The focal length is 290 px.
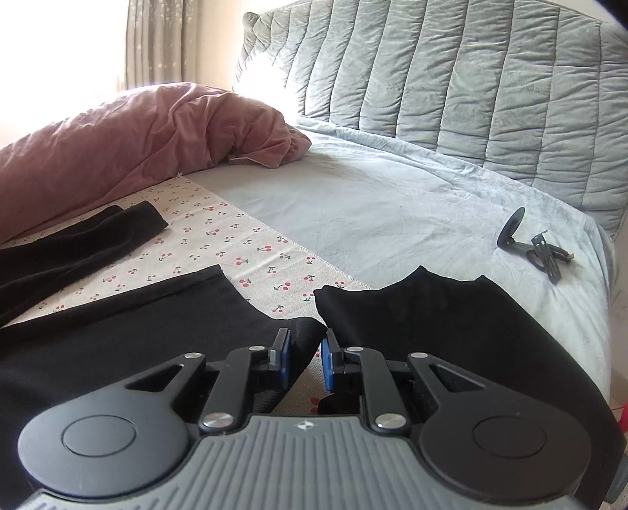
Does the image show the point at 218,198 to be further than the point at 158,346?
Yes

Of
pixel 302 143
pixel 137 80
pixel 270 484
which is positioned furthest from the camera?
pixel 137 80

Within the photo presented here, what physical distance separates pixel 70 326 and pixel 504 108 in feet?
2.766

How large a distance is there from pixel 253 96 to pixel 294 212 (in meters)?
1.042

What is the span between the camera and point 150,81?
5.224 feet

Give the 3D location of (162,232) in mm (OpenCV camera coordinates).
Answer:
(-197, -50, 369)

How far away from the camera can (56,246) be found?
0.302 metres

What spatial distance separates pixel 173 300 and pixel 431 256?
0.989ft

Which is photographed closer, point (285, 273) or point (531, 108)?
point (285, 273)

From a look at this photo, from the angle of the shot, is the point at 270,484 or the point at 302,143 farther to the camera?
the point at 302,143

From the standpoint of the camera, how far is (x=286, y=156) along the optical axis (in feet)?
2.012

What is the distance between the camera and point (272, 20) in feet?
3.242

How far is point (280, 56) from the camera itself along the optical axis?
0.994 m

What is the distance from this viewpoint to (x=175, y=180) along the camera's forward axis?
0.537 metres

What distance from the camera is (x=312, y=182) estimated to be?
0.534 m

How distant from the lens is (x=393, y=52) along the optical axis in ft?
2.139

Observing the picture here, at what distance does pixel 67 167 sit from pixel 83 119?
128mm

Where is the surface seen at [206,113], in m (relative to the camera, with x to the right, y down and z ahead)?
(-0.217, -0.340, 0.553)

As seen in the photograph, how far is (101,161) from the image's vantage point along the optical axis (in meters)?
0.430

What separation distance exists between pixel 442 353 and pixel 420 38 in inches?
32.55

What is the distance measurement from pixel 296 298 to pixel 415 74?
72.1cm

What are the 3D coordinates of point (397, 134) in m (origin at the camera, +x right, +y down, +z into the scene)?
(0.253, -0.371, 0.727)

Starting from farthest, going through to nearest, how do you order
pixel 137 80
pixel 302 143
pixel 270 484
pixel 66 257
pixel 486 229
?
pixel 137 80 → pixel 302 143 → pixel 486 229 → pixel 66 257 → pixel 270 484
